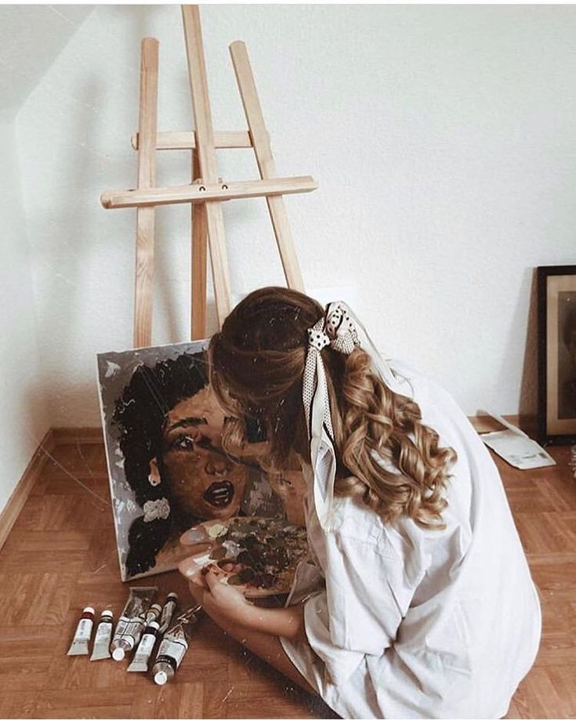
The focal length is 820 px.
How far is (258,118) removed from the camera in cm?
165

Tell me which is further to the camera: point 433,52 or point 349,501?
point 433,52

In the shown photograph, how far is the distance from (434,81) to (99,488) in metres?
1.19

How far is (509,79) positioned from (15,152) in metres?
1.11

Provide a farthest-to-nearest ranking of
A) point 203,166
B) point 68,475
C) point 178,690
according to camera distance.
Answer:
point 68,475, point 203,166, point 178,690

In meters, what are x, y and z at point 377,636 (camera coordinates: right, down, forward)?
(0.13, 0.40, 1.18)

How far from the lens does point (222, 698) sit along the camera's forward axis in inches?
51.9

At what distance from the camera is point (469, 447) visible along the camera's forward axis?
3.87 feet

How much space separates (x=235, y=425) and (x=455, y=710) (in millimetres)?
622

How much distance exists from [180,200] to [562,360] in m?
1.07

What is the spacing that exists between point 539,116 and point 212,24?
77cm

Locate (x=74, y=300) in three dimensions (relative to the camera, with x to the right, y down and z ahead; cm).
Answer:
(-51, -14, 196)

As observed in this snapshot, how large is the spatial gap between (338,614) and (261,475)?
0.50 m

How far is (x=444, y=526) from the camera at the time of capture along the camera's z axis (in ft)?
3.60

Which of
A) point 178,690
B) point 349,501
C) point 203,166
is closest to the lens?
point 349,501

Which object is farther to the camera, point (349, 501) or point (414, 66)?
point (414, 66)

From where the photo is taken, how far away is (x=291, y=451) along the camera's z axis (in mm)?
1253

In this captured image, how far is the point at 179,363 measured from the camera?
1.59 m

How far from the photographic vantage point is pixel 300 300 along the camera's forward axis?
112 cm

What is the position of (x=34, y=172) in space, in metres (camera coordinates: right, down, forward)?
(-0.57, -0.42, 1.85)

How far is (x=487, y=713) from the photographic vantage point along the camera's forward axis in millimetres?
1215

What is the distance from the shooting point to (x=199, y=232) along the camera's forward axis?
5.49 ft
